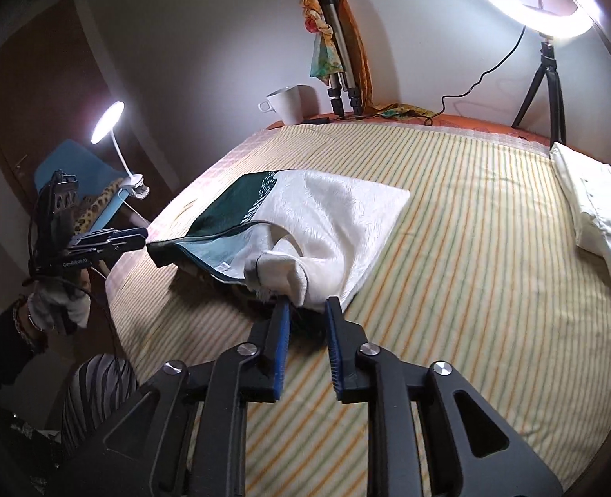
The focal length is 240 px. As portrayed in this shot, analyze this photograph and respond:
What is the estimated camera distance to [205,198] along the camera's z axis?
1.445 ft

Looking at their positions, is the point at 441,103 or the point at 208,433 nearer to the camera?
the point at 208,433

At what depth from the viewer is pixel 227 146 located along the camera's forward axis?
3.025 feet

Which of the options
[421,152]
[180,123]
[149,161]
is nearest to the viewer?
[421,152]

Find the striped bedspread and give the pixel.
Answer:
[479,214]

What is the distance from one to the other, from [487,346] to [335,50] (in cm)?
50.8

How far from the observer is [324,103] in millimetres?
537

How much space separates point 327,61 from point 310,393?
0.523 metres

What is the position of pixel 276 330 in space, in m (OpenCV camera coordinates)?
(-0.011, 0.032, 0.089)

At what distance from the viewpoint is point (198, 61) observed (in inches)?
23.73

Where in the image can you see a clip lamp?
(108,122)

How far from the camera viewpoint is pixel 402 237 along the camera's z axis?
9.21 inches

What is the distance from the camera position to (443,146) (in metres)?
0.298

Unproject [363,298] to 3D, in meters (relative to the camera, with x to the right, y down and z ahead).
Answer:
(0.051, 0.044, 0.206)

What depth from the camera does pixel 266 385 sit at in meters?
0.063

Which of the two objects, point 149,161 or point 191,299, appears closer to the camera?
point 191,299

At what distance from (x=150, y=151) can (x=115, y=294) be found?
1.451 m

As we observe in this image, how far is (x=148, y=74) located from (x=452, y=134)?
134.2cm

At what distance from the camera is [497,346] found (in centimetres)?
13.3
